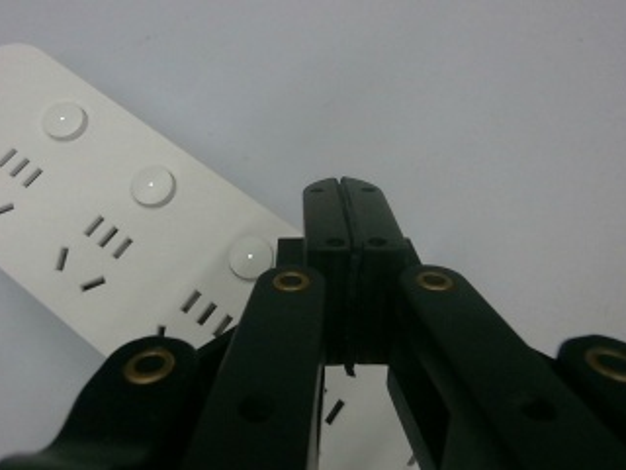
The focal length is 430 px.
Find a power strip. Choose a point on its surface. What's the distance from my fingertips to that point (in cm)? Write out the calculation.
Where the fingertips would meet: at (327, 216), depth ≈ 10.8 cm
Power strip: at (128, 237), depth ≈ 14.1 cm
Forward = object depth - fingertip depth = 14.1 - 10.8 = 3.3 cm
Right of the fingertips ≈ -6.5 cm
Down from the fingertips ≈ 0.6 cm
Straight-line distance = √(forward² + right² + down²) = √(3.3² + (-6.5)² + 0.6²) = 7.3 cm
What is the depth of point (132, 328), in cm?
13.2
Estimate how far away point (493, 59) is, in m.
0.201
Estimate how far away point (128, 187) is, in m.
0.146
